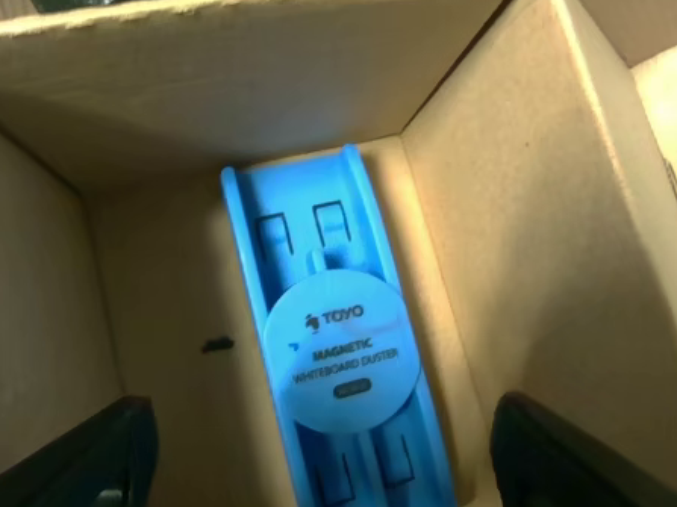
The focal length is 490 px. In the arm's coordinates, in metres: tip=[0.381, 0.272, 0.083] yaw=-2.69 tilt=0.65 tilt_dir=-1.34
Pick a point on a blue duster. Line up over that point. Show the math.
Blue duster: at (340, 376)
Going straight down, the gripper lands at: (285, 400)
Gap right in the image ≈ 0.017 m
Gap up in the image ≈ 0.007 m
Image right, in the arm's axes = (cos(yaw), sin(yaw)) = (cos(-2.69), sin(-2.69)) = (-0.900, -0.436)
Image up, in the arm's axes = (-sin(yaw), cos(yaw)) = (0.436, -0.900)
Move = gap right * image right + gap up * image up = 0.017 * (-0.900, -0.436) + 0.007 * (0.436, -0.900) = (-0.012, -0.014) m
Target = tip + move = (0.381, 0.272) + (-0.012, -0.014) = (0.369, 0.258) m
Length of the move = sqrt((-0.012)^2 + (-0.014)^2) = 0.018 m
Already lined up (within 0.02 m)? 0.018 < 0.02, so yes
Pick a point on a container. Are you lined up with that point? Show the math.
Container: at (8, 208)
Going straight down, the gripper lands at: (285, 400)
Gap right in the image ≈ -0.072 m
Gap up in the image ≈ 0.048 m
Image right, in the arm's axes = (cos(yaw), sin(yaw)) = (cos(-2.69), sin(-2.69)) = (-0.900, -0.436)
Image up, in the arm's axes = (-sin(yaw), cos(yaw)) = (0.436, -0.900)
Move = gap right * image right + gap up * image up = -0.072 * (-0.900, -0.436) + 0.048 * (0.436, -0.900) = (0.086, -0.012) m
Target = tip + move = (0.381, 0.272) + (0.086, -0.012) = (0.467, 0.260) m
Length of the move = sqrt(0.086^2 + (-0.012)^2) = 0.087 m
Lined up (within 0.02 m)? 0.087 >= 0.02, so no
